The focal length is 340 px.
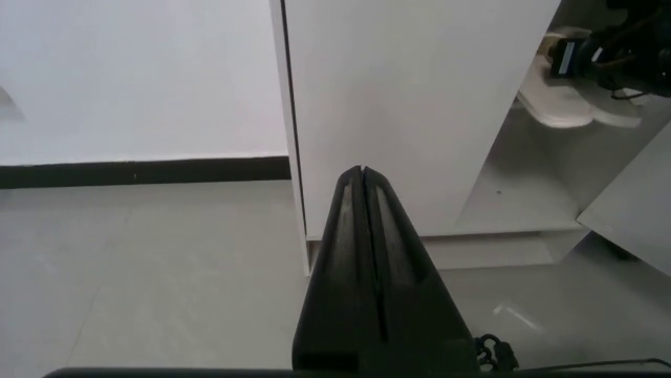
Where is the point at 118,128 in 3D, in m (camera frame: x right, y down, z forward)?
(-0.418, -0.124, 0.664)

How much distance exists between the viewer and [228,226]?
0.70 meters

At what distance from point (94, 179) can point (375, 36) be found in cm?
71.7

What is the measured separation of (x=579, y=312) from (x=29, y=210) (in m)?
1.12

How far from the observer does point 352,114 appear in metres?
0.36

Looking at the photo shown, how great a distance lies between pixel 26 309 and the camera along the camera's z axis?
1.969 ft

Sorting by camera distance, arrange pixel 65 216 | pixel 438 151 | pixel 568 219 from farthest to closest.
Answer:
pixel 65 216 > pixel 568 219 > pixel 438 151

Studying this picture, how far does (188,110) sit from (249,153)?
146mm

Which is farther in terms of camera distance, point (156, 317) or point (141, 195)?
point (141, 195)

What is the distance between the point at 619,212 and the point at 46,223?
3.416 ft

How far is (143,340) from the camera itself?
570 mm

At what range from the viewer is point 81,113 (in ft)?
2.08

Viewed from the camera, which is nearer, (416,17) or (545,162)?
(416,17)

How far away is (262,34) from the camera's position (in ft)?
1.79

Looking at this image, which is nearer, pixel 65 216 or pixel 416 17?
pixel 416 17

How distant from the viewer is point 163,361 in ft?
1.78

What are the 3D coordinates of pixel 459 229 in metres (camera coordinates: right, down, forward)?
(0.207, 0.061, 0.550)

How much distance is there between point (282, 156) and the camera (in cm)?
73.5

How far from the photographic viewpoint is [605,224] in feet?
1.71

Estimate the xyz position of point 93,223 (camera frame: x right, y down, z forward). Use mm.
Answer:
(-495, 65, 702)

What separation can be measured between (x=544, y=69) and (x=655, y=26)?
0.11 metres

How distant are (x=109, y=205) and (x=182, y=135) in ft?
0.76

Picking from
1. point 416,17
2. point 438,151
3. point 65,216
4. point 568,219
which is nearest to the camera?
point 416,17
